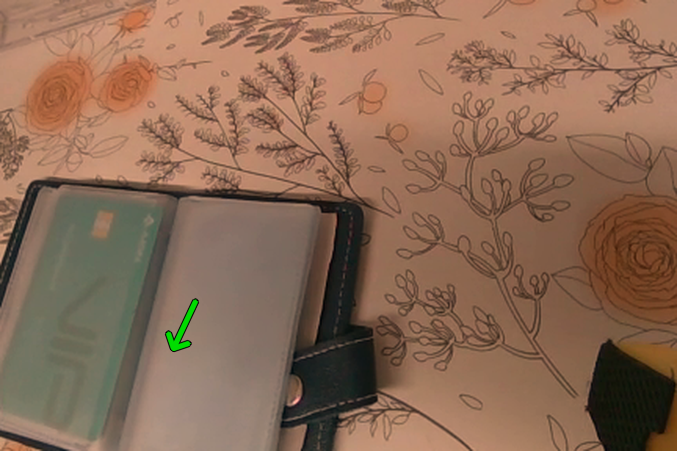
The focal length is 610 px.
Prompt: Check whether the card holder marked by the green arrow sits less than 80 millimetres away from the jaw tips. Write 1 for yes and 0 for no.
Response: 0

